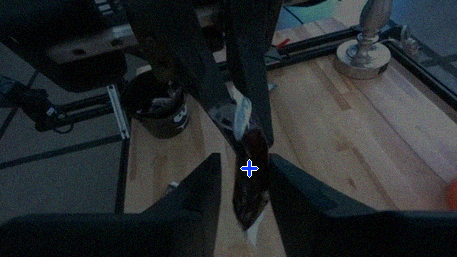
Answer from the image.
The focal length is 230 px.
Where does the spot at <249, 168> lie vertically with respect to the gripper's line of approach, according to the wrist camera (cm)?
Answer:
up 0.7 centimetres
